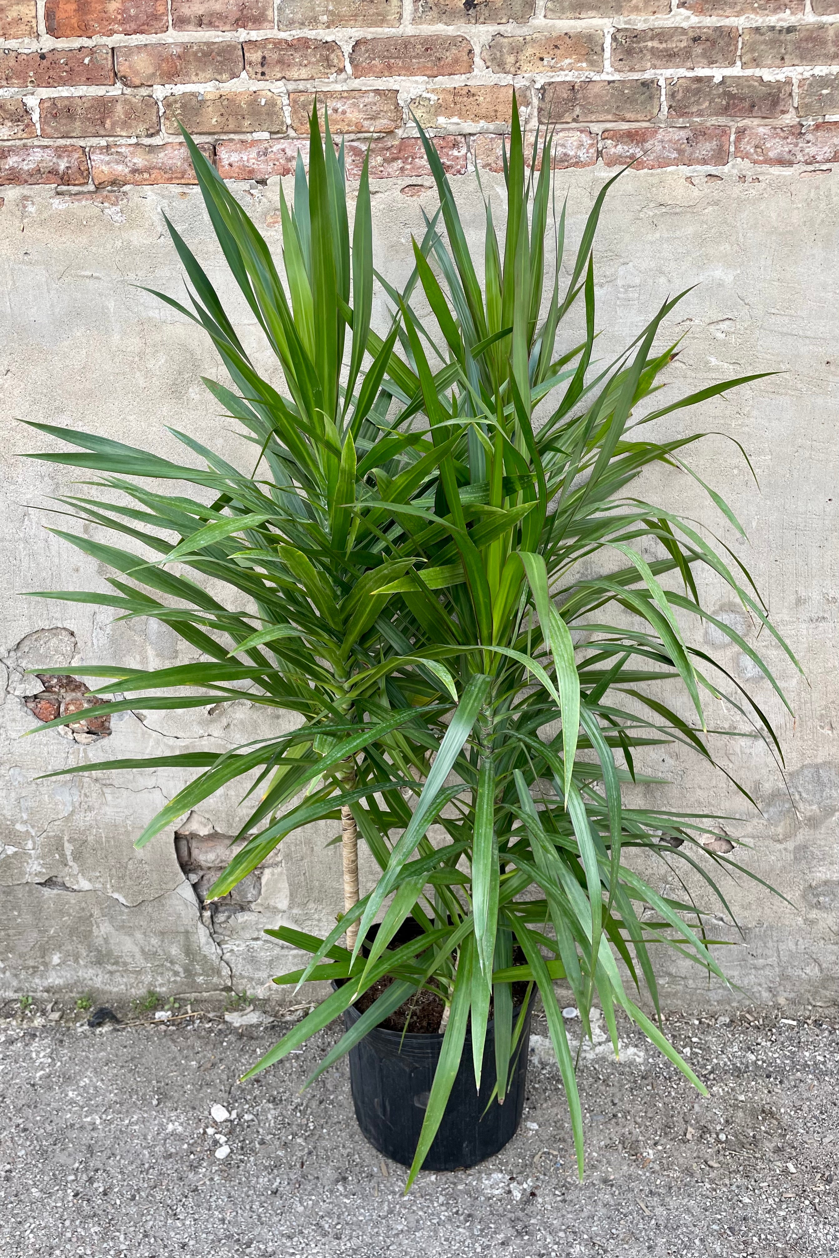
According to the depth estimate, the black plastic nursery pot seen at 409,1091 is 1.75 meters from the camera.
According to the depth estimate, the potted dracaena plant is 1.56 meters from the camera.
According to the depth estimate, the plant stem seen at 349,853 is 1.74 meters from the camera.
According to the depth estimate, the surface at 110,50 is 1.87 meters from the camera.
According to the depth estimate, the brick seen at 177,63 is 1.87 meters from the camera.
